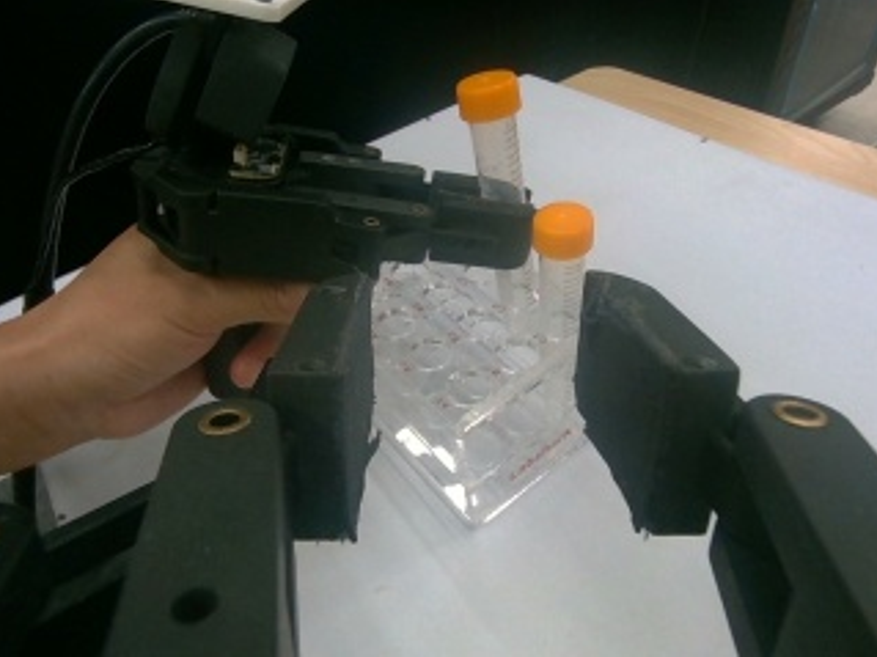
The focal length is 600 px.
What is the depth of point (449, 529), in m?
0.258
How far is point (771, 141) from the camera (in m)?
0.487
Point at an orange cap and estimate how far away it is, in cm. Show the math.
Location: (487, 89)
Endpoints: (457, 101), (517, 91)
Size in pixels = √((517 − 457)² + (101 − 91)²) = 61 px
Real size ≈ 2.1 cm
Distance from the camera = focal length × real size / size in pixels = 600 × 2.1 / 61 = 20.7 cm
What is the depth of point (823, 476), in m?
0.060
